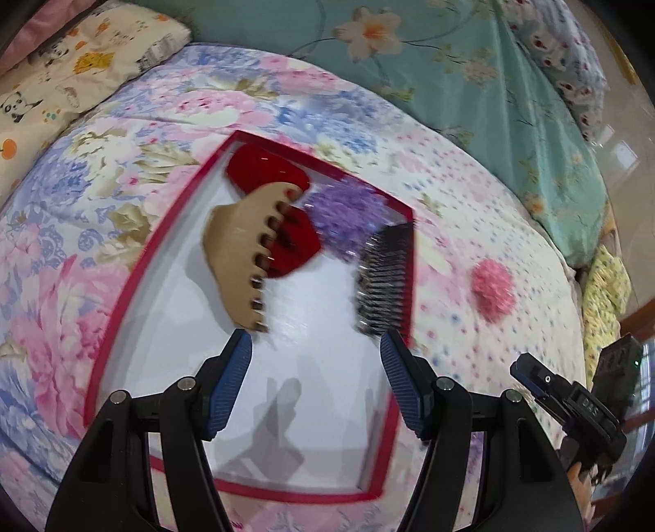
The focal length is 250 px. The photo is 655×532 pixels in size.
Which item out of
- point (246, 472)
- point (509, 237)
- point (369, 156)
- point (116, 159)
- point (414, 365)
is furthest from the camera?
point (509, 237)

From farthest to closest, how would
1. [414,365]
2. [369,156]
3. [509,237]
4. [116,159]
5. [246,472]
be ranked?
[509,237], [369,156], [116,159], [246,472], [414,365]

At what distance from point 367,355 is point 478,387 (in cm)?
17.3

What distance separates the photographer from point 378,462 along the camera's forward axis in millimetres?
150

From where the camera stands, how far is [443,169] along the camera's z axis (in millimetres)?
387

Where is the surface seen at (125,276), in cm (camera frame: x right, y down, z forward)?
(-14.3, 0.6, 15.2)

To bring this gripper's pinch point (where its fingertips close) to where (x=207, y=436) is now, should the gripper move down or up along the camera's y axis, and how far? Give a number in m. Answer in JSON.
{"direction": "down", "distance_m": 0.016}

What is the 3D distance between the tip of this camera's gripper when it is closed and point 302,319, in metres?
0.066

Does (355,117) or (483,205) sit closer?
(355,117)

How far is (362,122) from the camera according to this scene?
1.118 feet

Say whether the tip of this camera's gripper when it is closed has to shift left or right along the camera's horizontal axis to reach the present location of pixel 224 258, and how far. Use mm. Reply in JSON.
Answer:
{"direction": "left", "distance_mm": 59}

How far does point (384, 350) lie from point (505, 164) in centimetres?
55.8

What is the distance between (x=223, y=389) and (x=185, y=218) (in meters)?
0.160

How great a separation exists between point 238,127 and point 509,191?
589 millimetres

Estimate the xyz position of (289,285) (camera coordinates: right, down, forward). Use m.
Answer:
(-0.021, 0.014, 0.204)

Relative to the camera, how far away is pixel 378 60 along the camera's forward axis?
0.294m

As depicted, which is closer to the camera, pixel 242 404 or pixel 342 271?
pixel 242 404

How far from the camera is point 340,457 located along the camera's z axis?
0.157 meters

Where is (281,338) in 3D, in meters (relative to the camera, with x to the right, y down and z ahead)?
(-0.025, 0.052, 0.184)

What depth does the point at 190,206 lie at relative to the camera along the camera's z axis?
0.195 metres

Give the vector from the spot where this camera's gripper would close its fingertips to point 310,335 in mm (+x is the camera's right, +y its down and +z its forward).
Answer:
(-4, 17, 62)

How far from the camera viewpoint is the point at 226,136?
0.244 meters

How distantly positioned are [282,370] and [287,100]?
345 mm

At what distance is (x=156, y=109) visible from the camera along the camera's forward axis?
228 mm

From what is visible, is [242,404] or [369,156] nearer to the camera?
[242,404]

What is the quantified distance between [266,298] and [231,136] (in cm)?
16.0

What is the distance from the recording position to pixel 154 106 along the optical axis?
229 mm
